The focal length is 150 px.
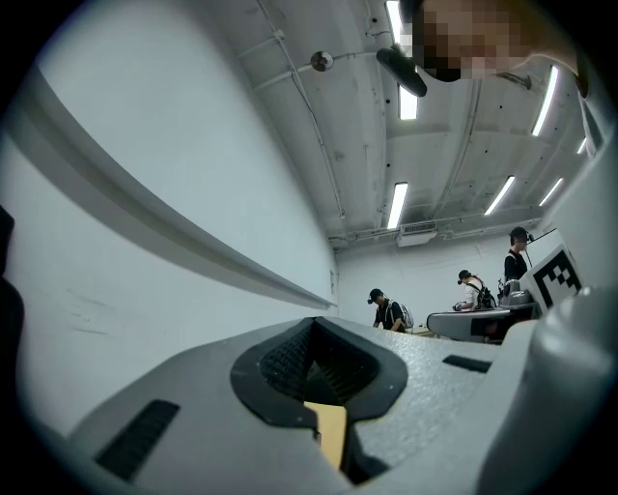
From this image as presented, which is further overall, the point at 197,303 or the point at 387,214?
the point at 387,214

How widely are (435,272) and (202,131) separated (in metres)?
5.137

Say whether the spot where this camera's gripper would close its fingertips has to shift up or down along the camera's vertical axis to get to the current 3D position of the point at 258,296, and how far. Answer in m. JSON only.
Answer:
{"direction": "down", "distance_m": 0.349}

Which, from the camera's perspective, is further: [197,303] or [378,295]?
[378,295]

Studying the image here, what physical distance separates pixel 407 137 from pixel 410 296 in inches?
143.39

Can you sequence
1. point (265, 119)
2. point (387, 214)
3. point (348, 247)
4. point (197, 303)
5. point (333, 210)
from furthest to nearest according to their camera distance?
1. point (348, 247)
2. point (387, 214)
3. point (333, 210)
4. point (265, 119)
5. point (197, 303)

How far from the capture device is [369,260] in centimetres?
413.8

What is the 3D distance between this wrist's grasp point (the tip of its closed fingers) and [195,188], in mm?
764

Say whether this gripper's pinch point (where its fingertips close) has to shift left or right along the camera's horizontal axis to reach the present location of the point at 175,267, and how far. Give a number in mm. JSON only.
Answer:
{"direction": "left", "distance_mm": 643}

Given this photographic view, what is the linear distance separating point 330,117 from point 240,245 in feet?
6.460

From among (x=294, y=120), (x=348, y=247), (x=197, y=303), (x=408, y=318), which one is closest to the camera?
(x=197, y=303)

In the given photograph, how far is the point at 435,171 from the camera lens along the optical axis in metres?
2.233

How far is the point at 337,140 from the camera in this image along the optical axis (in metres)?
1.847

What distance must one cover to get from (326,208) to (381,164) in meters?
1.292

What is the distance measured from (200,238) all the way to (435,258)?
16.602 ft

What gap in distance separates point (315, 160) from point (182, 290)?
7.053ft

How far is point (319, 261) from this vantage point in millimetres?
2503

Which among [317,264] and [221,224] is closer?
[221,224]

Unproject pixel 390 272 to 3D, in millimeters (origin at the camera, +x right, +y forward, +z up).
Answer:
(2240, 3801, -732)

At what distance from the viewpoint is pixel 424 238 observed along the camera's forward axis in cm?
343.8

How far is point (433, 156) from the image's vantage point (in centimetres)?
196.4

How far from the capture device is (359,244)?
14.490 ft

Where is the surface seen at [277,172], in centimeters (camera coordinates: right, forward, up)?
(-35.2, 141.9, 77.4)

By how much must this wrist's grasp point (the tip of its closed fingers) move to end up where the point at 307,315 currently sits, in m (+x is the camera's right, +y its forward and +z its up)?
(-0.061, 1.932, -0.974)

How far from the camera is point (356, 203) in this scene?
2.986 metres

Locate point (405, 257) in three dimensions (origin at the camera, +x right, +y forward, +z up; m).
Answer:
(2.727, 3.821, -0.332)

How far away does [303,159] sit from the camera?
6.348ft
